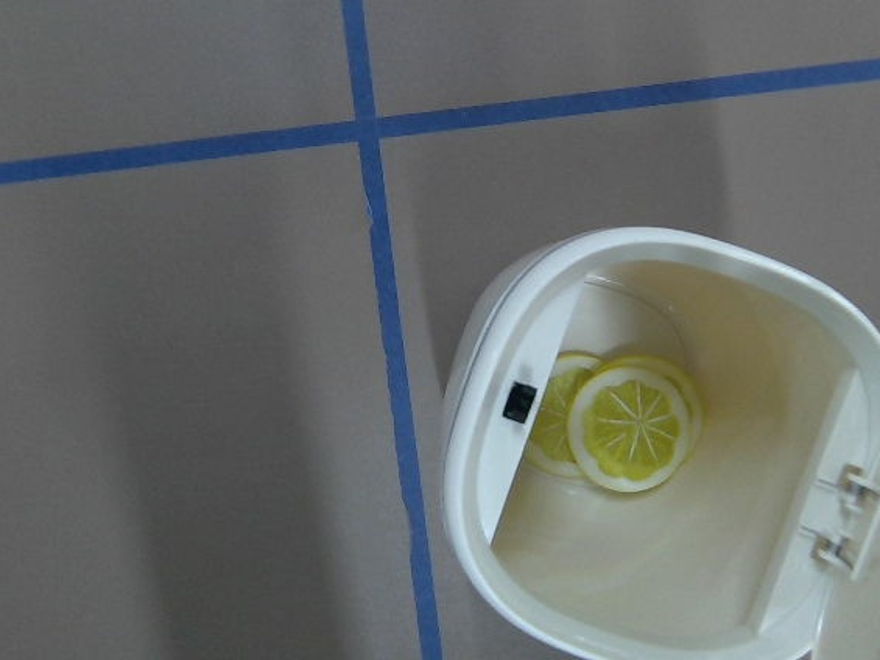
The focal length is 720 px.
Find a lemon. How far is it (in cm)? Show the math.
Position in the image: (549, 450)
Edge pixels: (551, 473), (571, 351)
Size in the image = sqrt((571 - 551)^2 + (473 - 351)^2) = 124 px
Real size ≈ 5.9 cm
Depth = focal length * real size / size in the image = 720 * 5.9 / 124 = 34.3 cm
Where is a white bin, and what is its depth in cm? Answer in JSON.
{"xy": [792, 542], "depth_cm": 22.5}
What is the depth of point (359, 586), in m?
0.350
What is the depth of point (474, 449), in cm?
21.4
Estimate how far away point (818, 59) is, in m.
0.347
